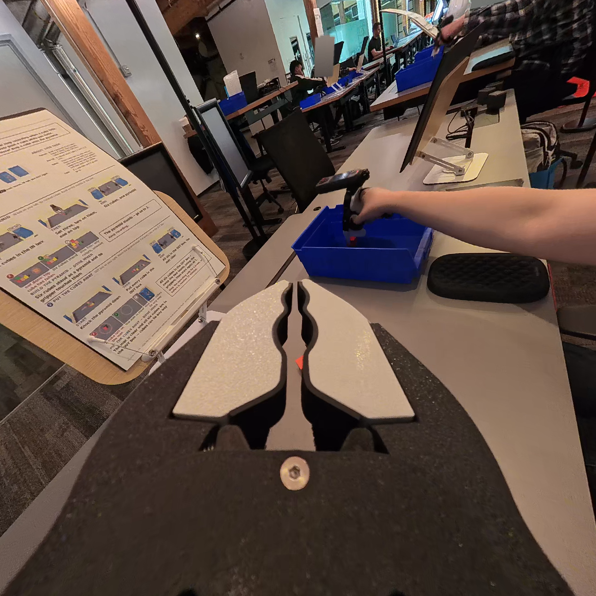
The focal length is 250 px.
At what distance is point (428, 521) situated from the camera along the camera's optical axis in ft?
0.14

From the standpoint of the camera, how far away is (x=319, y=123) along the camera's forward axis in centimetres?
398.5

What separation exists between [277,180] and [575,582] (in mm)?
4603

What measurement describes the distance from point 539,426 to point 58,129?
88.6 cm

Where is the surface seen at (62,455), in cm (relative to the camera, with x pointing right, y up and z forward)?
(-139.3, -93.0, 148.0)

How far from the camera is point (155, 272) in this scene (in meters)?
0.48

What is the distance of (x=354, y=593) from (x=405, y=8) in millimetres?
7800

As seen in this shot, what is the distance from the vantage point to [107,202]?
0.45m

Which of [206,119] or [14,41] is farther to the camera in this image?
[14,41]

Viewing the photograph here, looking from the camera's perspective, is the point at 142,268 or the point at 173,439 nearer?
the point at 173,439

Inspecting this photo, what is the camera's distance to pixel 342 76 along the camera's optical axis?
15.083 ft

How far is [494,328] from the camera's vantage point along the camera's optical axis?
1.358 ft

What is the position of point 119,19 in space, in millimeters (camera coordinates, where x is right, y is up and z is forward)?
(-2721, 4253, 3822)

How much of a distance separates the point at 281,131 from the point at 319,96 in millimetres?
3350

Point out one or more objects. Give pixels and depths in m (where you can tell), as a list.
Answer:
- orange cube [299, 361]
- table [451, 371]: 0.388 m

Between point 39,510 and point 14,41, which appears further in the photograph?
point 14,41

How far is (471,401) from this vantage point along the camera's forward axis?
0.35 meters

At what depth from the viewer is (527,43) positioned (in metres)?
1.25
